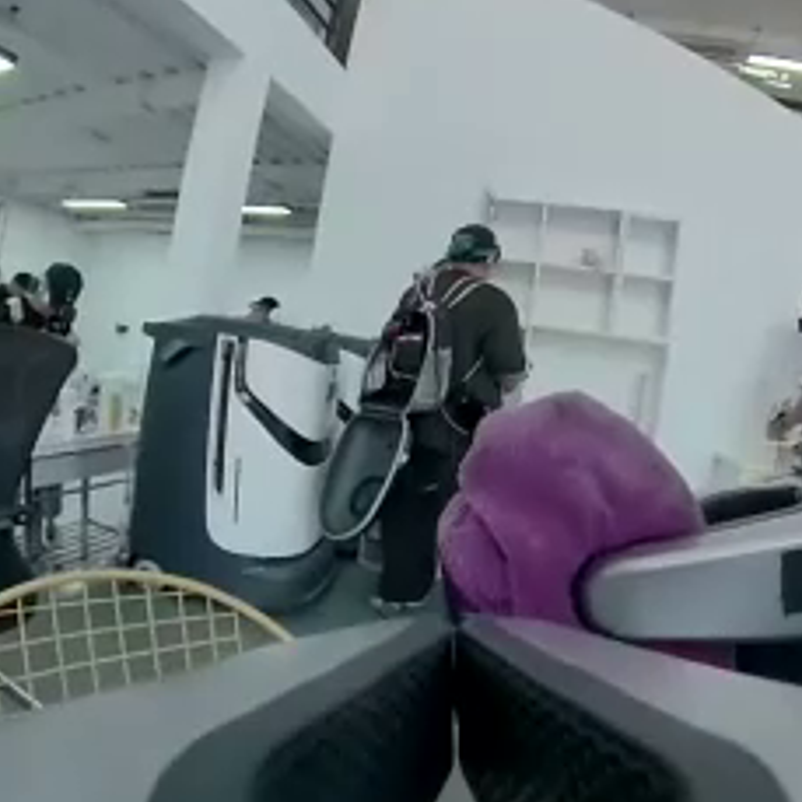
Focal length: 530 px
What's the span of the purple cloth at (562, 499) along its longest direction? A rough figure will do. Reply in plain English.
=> 8 cm, roughly.
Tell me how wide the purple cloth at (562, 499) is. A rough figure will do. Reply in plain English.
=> Close to 5 cm.
